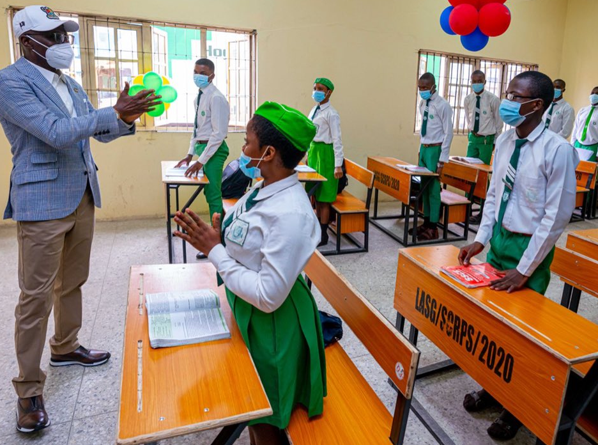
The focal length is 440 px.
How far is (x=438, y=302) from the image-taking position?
2.01 meters

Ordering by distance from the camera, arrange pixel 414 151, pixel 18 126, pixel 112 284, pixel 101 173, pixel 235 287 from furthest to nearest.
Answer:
pixel 414 151 > pixel 101 173 > pixel 112 284 > pixel 18 126 > pixel 235 287

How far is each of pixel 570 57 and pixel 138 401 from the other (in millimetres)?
8341

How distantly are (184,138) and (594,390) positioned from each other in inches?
186

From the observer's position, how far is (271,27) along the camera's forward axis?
5364mm

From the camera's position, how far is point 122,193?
17.1 feet

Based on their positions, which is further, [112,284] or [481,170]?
[481,170]

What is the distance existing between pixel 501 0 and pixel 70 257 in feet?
15.3

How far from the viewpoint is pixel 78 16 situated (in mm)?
4700

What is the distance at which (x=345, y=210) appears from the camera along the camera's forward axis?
168 inches

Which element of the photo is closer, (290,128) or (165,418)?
(165,418)

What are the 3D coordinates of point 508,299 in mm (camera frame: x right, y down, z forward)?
(858, 315, 1805)

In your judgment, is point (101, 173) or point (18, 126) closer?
point (18, 126)

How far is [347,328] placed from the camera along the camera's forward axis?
2943 millimetres

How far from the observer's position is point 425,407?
2185 millimetres

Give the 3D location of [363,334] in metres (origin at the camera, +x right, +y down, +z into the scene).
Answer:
(0.22, 0.38, 1.51)

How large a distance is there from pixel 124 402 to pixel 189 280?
0.80 metres

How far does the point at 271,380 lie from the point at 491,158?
18.6 ft

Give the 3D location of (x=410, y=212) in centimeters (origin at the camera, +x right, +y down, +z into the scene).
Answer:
(149, -13, 592)

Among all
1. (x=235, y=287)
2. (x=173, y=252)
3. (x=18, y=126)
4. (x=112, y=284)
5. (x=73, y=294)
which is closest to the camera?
(x=235, y=287)

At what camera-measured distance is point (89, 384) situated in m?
2.25

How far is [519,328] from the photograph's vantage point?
156 cm

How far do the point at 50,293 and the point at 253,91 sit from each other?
162 inches
